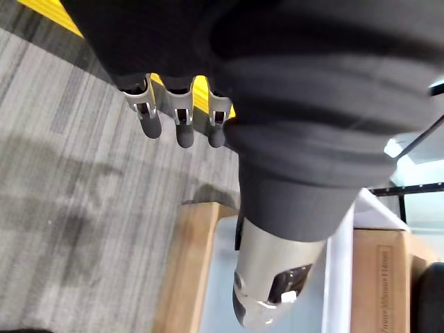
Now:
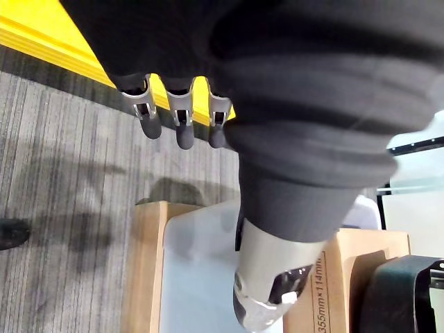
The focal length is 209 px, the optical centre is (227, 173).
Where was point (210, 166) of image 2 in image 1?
hidden
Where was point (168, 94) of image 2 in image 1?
on the gripper
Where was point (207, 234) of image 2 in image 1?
hidden
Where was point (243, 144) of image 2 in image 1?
on the gripper
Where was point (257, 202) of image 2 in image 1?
on the gripper
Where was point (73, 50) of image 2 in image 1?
hidden
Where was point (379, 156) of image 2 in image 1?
on the gripper
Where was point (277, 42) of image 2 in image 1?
on the gripper
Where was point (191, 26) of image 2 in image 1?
on the gripper
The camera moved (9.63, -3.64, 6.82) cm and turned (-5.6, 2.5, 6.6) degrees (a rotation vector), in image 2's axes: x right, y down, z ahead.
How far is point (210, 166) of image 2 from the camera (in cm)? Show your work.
In image 1: hidden, so can't triangulate
Depth ≈ 77.2 cm
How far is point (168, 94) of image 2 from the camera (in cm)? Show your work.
In image 1: it moves with the camera, so can't triangulate
Depth ≈ 14.3 cm
